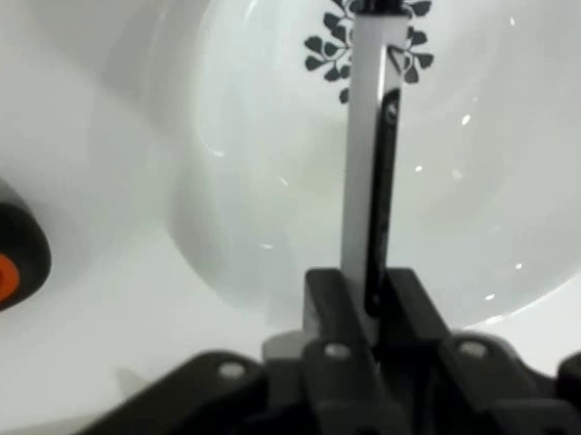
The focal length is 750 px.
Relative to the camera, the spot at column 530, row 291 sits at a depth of 29.0 cm.
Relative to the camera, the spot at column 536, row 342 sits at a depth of 35.4 cm.
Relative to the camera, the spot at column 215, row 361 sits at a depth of 12.0 cm.
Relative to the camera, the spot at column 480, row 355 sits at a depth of 12.9 cm.
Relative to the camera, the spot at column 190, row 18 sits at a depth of 23.7 cm.
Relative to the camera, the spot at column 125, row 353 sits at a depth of 30.7 cm.
